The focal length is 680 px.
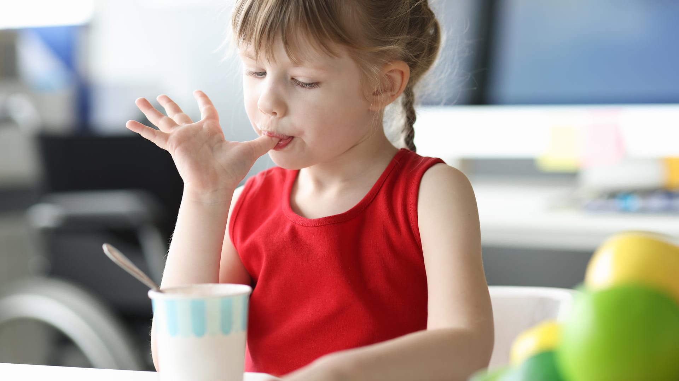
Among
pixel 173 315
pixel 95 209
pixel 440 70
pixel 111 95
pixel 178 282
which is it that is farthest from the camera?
pixel 111 95

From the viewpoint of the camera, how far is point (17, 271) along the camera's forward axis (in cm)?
244

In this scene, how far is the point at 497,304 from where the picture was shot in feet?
2.92

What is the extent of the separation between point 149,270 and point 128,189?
0.97 ft

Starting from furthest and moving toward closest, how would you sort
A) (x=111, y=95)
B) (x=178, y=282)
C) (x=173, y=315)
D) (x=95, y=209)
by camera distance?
1. (x=111, y=95)
2. (x=95, y=209)
3. (x=178, y=282)
4. (x=173, y=315)

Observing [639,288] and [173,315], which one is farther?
[173,315]

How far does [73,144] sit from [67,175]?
10 cm

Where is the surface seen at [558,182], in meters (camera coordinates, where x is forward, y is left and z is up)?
(2.15, -0.69, 0.03)

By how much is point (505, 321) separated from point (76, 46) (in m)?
2.85

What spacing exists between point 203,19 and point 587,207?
200 centimetres

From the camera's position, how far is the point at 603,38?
5.57ft

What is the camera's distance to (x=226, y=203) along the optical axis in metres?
0.77

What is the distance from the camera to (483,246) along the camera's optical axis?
68.0 inches

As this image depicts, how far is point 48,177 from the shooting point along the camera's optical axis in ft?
6.92

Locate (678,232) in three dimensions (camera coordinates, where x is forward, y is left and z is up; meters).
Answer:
(1.33, -0.66, -0.08)

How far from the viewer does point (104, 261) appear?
1997mm

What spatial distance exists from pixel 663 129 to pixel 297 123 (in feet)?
3.89

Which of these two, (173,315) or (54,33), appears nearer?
(173,315)

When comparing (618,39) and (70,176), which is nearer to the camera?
(618,39)

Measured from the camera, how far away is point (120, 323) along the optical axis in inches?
79.5

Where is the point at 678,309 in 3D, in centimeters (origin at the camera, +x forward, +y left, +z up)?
(31, -15, -5)

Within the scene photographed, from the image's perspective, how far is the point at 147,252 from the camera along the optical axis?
2.04m

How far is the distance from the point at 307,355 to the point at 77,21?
2.87 meters
